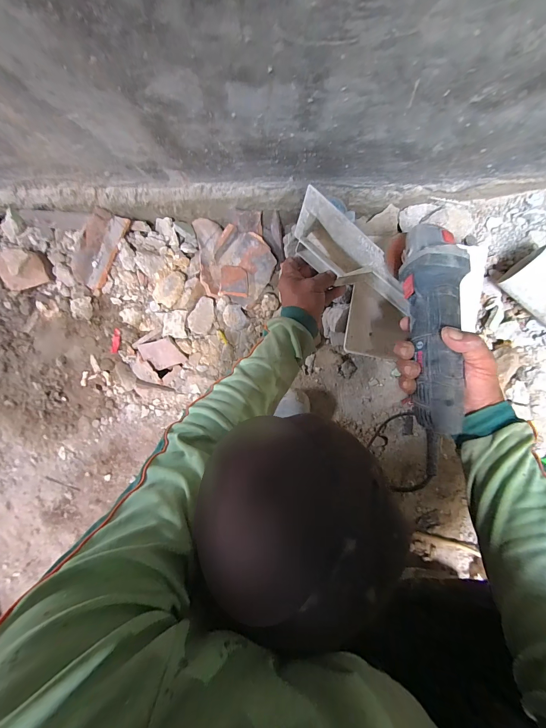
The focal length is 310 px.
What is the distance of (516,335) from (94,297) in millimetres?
889

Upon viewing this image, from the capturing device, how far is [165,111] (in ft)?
1.438

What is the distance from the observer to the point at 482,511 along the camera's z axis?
327mm

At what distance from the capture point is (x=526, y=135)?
0.435 m

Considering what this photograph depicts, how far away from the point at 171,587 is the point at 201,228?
2.205 feet

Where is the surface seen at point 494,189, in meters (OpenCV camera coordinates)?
(0.405, -0.319, 0.556)

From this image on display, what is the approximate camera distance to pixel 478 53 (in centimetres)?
32.7

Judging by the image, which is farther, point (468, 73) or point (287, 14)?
point (468, 73)

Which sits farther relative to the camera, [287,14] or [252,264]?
[252,264]

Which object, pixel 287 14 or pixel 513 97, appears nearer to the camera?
pixel 287 14

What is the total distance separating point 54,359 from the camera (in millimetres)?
723

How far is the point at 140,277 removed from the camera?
698mm

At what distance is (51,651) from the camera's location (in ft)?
0.497

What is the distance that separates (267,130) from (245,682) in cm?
60.5

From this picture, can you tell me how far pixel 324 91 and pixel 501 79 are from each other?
0.205m

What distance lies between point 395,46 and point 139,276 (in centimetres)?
59.0

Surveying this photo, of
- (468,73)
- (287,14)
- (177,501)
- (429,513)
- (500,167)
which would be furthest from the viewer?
(429,513)

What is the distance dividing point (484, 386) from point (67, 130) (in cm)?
71.1

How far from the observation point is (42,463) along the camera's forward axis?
691 mm

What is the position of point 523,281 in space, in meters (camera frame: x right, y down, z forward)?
(0.424, -0.140, 0.517)

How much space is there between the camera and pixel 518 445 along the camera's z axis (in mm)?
327

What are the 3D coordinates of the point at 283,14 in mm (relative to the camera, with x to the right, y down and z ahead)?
(11, -346, 302)

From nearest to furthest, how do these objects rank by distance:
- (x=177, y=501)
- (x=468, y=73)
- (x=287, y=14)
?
(x=177, y=501) → (x=287, y=14) → (x=468, y=73)
